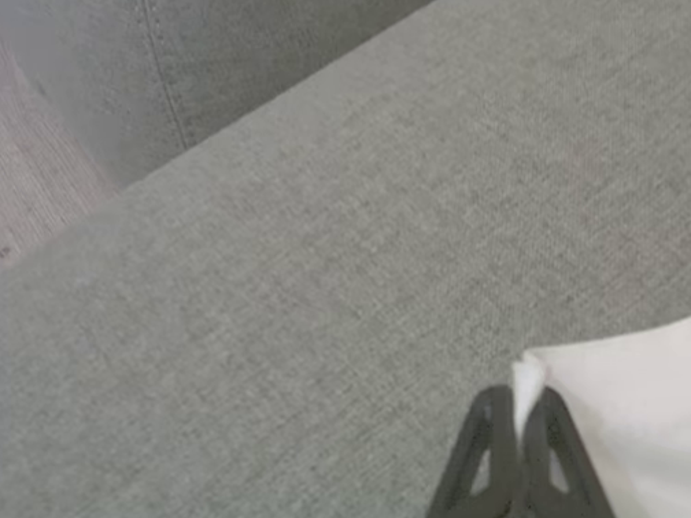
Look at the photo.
The distance from the camera to the spot at pixel (244, 25) is 31.5 centimeters.
Seen from the camera, the spot at pixel (194, 244) lies at a depth of 17.4 centimeters.
The spot at pixel (8, 313) is at a depth of 18.1 centimeters.
The spot at pixel (165, 399) has a depth from the camera of 14.7 centimeters.
Looking through the camera, the spot at pixel (2, 470) is about 14.9 centimeters away.
